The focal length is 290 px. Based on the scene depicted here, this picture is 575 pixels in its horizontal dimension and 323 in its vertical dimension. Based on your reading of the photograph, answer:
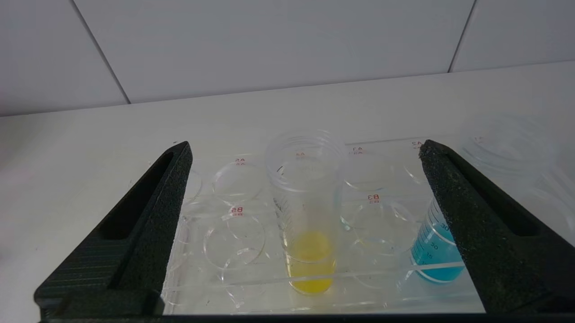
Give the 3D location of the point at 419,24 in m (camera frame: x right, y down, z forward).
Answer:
(0.147, -0.147, 0.313)

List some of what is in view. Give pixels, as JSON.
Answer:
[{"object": "slim clear yellow-bottomed test tube", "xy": [307, 211]}]

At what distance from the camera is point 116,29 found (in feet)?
0.980

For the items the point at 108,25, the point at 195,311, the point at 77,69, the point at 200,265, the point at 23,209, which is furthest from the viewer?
the point at 77,69

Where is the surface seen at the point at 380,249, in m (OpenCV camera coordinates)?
(0.070, 0.066, 0.211)

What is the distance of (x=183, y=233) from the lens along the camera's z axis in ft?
0.765

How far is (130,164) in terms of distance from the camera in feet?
0.953

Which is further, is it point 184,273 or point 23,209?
point 23,209

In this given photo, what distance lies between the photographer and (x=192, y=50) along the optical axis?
1.048 feet

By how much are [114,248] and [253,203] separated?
0.180 meters

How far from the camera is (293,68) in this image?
34.3 centimetres

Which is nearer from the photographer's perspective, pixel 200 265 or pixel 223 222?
pixel 200 265

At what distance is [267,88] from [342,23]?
113 mm

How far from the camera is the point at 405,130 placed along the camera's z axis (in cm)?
29.5

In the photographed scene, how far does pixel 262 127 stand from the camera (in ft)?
1.030

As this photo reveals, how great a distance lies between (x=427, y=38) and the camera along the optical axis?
0.325m

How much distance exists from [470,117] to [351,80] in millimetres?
137

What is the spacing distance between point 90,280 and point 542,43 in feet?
1.538
